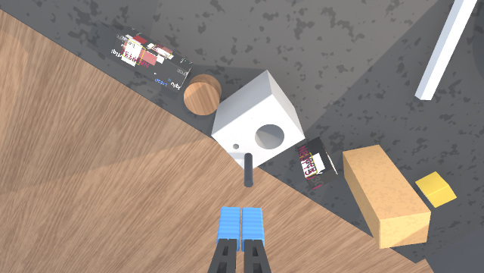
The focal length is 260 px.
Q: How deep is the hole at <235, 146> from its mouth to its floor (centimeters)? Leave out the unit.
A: 0.7
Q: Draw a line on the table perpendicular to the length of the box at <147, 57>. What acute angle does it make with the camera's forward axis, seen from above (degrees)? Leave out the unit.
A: 31
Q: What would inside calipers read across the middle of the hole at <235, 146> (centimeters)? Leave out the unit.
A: 0.6
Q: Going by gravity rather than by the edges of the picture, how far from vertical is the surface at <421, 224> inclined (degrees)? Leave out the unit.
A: 90
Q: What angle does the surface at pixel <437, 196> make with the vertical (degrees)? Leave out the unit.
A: 89
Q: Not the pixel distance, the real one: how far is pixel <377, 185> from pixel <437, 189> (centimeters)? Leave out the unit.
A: 10.8
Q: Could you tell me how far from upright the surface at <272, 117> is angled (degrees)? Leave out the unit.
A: 90
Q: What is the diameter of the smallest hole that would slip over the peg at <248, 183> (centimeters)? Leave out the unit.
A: 0.7
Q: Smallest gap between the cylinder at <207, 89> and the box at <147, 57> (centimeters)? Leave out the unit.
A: 0.5
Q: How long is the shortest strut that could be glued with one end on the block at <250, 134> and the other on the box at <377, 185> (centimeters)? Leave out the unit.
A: 8.2
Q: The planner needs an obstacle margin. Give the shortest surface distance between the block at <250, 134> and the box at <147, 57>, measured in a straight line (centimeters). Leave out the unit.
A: 4.1
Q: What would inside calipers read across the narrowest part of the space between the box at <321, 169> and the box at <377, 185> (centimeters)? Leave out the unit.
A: 2.4
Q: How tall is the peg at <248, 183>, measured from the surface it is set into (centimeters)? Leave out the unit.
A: 3.6
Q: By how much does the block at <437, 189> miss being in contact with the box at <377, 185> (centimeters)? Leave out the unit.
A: 5.2
